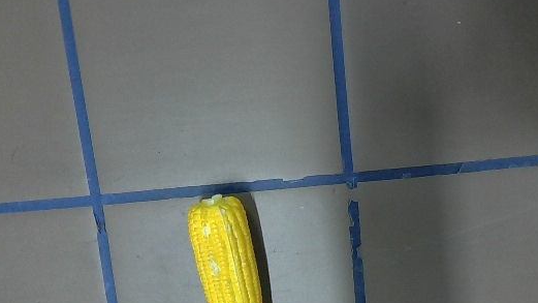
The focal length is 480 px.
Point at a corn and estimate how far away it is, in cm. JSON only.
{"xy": [220, 236], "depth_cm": 40.9}
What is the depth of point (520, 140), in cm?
44.3
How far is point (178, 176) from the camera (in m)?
0.45
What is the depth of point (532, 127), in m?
0.44
